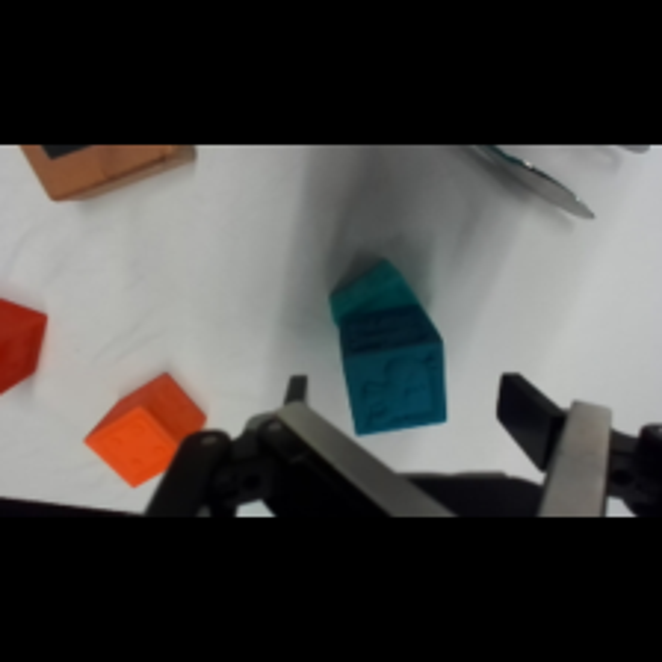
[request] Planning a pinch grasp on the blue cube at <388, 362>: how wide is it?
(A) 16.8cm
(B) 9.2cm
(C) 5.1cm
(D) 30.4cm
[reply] C
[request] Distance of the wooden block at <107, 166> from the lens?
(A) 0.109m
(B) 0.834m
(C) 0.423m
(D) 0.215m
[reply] D
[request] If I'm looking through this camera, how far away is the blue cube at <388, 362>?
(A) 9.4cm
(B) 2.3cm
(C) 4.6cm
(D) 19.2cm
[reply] D
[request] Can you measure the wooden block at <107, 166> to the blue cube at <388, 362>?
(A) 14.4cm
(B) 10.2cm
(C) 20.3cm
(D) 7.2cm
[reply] C
